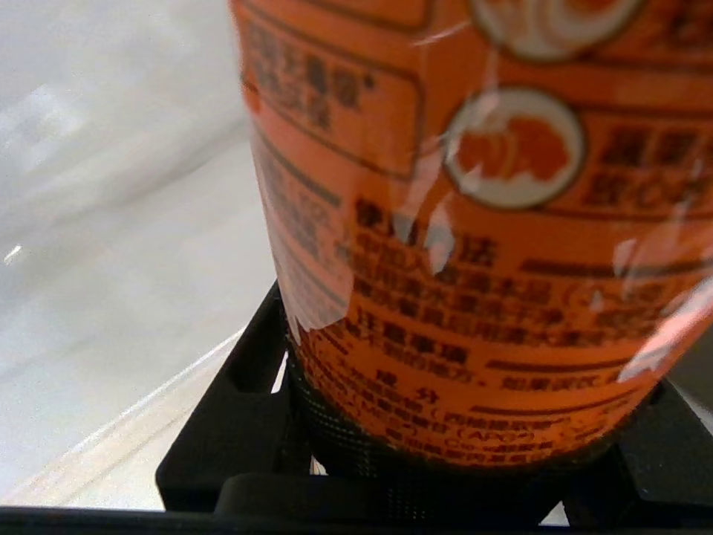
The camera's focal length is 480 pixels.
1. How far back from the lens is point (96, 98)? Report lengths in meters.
0.346 meters, roughly.
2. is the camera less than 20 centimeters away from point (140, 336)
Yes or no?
no
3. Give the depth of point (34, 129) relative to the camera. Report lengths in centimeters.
33.4 centimeters from the camera.
